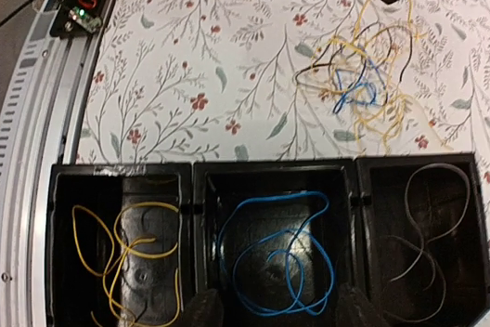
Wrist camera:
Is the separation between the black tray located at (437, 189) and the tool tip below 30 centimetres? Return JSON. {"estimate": true}
